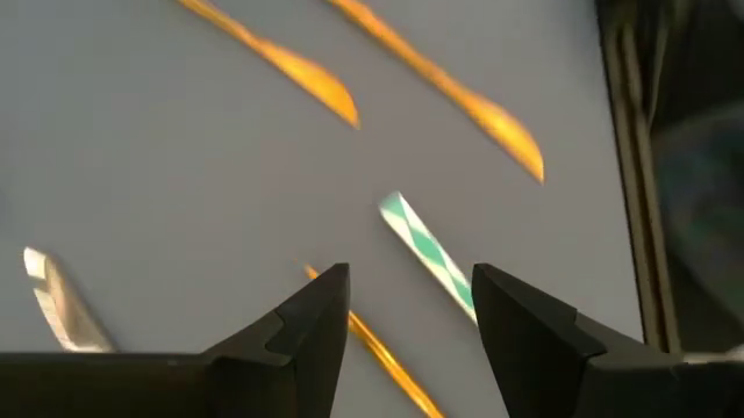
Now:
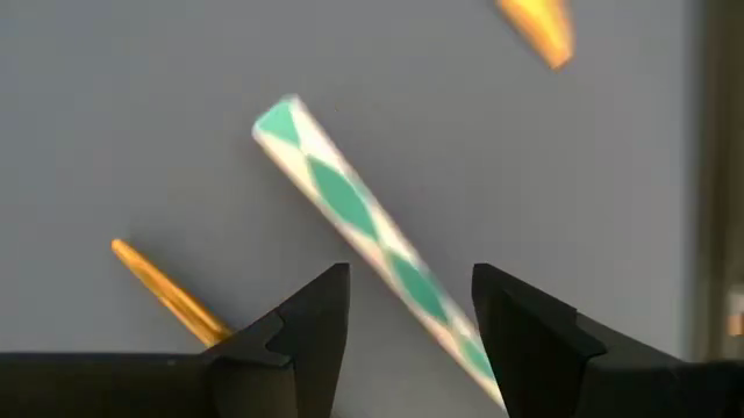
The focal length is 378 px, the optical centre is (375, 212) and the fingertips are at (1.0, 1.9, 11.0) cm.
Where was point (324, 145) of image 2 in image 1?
[417, 219]
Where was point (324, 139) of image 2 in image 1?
[416, 216]
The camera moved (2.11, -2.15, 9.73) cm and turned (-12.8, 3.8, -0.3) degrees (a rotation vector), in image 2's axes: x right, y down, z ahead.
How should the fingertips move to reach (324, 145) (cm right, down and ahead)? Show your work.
Match in image 1: (417, 219)
Lens distortion: small
Corrected for the turn = (417, 219) rotated by (12.8, -3.8, 0.3) degrees = (392, 134)
Disparity in x = 392 - 324 = 68 px
Pixels from centre = 392 - 375 = 17 px
Depth = (focal length · move right - pixels from centre · move ahead) / disparity = (378 · 2.11 - 17 · 9.73) / 68 = (797.58 - 165.41) / 68 = 632.17 / 68 = 9.3 cm
Right of the camera = (x - centre x) · depth / focal length = (324 - 375) · 9.3 / 378 = -1.3 cm
Down from the camera = (y - centre y) · depth / focal length = (145 - 212) · 9.3 / 378 = -1.6 cm
Offset = (right, down, depth) - fingertips = (-1.3, -1.6, 9.3) - (1.0, 1.9, 11.0) = (-2.3, -3.5, -1.7) cm
If I closed now, would that point be between the fingertips? no
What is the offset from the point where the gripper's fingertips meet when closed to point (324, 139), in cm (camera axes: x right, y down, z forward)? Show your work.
Match in image 1: (416, 216)
Lens distortion: small
Corrected for the turn = (416, 216) rotated by (12.8, -3.8, 0.3) degrees = (392, 131)
Disparity in x = 392 - 324 = 68 px
Pixels from centre = 392 - 375 = 17 px
Depth = (focal length · move right - pixels from centre · move ahead) / disparity = (378 · 2.11 - 17 · 9.73) / 68 = (797.58 - 165.41) / 68 = 632.17 / 68 = 9.3 cm
Right of the camera = (x - centre x) · depth / focal length = (324 - 375) · 9.3 / 378 = -1.3 cm
Down from the camera = (y - centre y) · depth / focal length = (139 - 212) · 9.3 / 378 = -1.8 cm
Offset = (right, down, depth) - fingertips = (-1.3, -1.8, 9.3) - (1.0, 1.9, 11.0) = (-2.3, -3.7, -1.7) cm
If I closed now, would that point be between the fingertips? no
